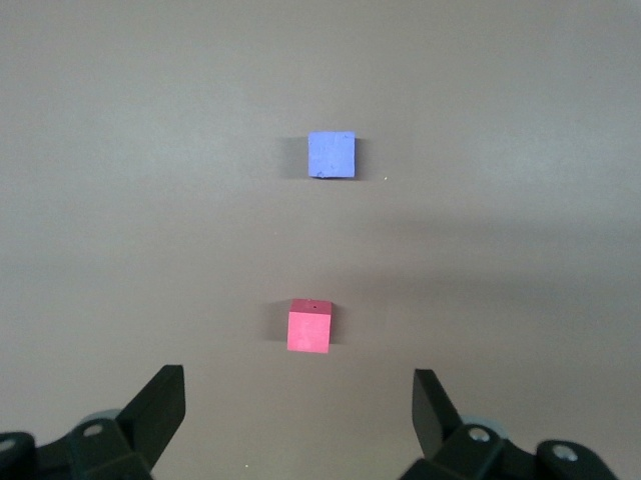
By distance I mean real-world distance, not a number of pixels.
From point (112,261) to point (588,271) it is 73.8 cm.
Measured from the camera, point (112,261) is 60.1 cm away.
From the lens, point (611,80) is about 54.9 cm away.
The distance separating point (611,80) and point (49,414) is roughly 101.8 cm.
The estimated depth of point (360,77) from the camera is 55.2 cm.
